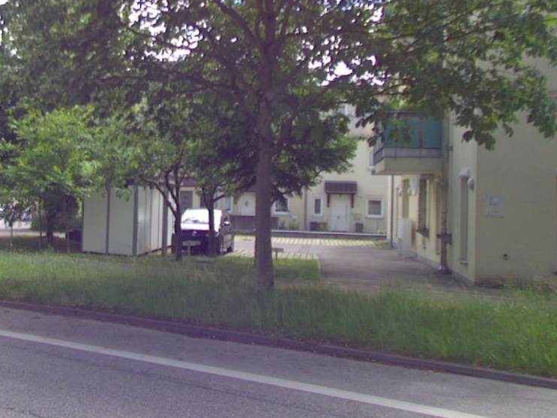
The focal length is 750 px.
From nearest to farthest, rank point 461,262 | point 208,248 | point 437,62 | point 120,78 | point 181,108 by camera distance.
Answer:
point 437,62 → point 120,78 → point 181,108 → point 461,262 → point 208,248

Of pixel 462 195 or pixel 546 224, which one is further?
pixel 462 195

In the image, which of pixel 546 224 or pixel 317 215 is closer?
pixel 546 224

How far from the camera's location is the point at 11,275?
41.5ft

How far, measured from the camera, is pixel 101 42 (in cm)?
1153

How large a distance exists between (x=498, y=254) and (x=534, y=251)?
0.68 meters

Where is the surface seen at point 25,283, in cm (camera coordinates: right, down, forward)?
(-381, 111, 1089)

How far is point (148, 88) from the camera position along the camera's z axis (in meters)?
12.1

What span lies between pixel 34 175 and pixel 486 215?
11.3 meters

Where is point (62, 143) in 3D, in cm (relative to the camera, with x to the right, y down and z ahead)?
(-620, -180, 2086)

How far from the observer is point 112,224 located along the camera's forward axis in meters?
21.2

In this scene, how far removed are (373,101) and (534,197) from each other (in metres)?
7.49

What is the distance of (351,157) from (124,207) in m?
7.71

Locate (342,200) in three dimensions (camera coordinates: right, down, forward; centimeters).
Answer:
(358, -51, 4655)

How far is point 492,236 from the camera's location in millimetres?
17184

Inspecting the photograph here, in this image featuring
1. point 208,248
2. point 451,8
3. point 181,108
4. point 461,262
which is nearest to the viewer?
point 451,8

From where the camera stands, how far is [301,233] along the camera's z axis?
43772 mm

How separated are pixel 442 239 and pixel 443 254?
6.23 ft

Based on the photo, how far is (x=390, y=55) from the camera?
897cm

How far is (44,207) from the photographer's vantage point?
23.7m

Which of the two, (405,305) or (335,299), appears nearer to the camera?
(405,305)

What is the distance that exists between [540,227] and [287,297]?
8.35 metres

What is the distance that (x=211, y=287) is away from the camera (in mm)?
12050
